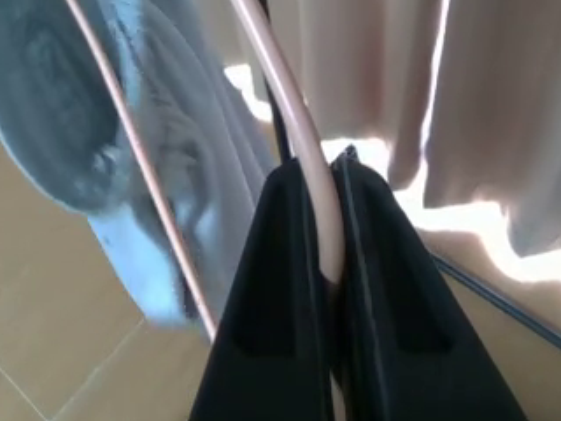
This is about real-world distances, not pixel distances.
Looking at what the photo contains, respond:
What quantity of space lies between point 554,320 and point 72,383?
99.1 cm

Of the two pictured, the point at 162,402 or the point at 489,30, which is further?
the point at 162,402

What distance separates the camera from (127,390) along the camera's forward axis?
3.991ft

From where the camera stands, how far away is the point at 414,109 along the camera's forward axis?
3.081ft

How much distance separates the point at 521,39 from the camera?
2.282 feet

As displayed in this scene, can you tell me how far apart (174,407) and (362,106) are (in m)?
0.71

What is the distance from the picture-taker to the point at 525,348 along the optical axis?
1028mm

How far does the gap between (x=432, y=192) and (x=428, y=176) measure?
5.5cm

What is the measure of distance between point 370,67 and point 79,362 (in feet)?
2.92

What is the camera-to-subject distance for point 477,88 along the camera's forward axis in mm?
814

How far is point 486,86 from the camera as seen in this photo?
799 mm

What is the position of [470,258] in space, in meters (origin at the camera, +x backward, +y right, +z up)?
(-1.104, 0.368, -0.093)

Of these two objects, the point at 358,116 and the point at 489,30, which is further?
the point at 358,116

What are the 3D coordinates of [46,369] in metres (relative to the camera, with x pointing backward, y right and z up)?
(-1.268, -0.520, -0.353)

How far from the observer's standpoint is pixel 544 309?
1046mm

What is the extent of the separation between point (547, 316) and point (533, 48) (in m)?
0.55

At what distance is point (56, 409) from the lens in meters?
1.22

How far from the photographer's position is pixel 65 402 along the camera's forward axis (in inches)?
48.34

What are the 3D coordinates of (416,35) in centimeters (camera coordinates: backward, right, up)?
(-79.4, 19.1, 24.5)

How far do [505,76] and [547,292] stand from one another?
48.5cm
